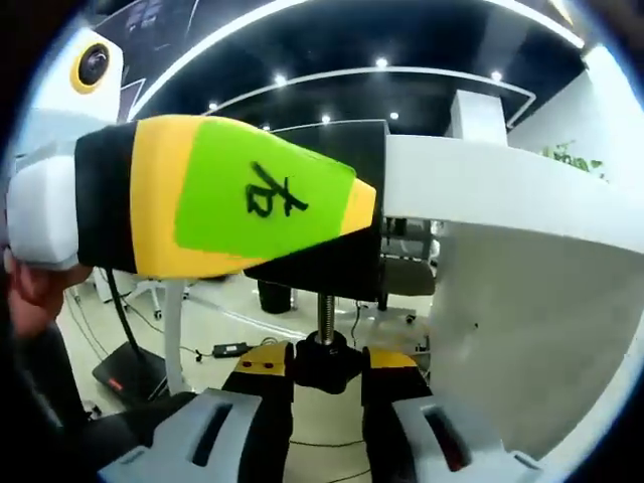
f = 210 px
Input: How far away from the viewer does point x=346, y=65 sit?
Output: 2.278 metres
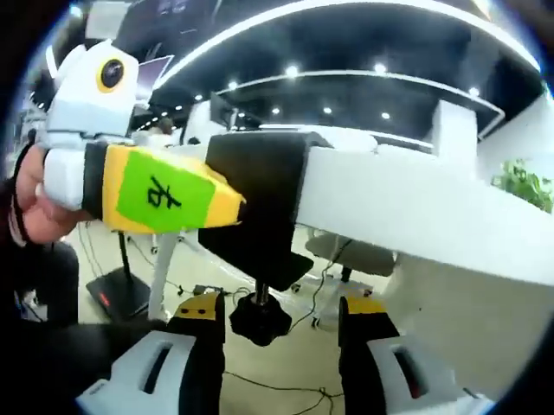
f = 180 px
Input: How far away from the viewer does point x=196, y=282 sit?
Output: 1.022 metres
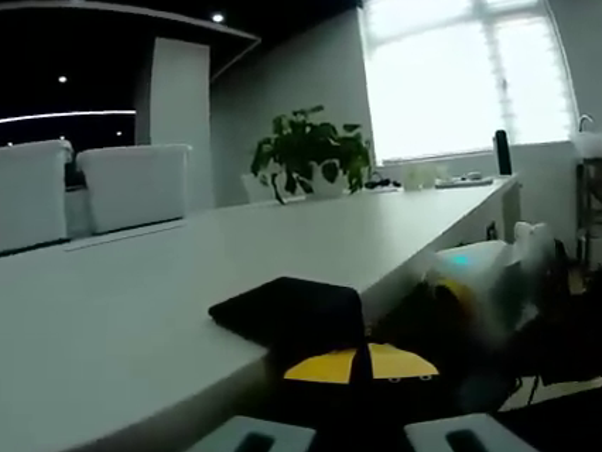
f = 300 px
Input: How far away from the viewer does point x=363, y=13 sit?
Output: 2.379 metres
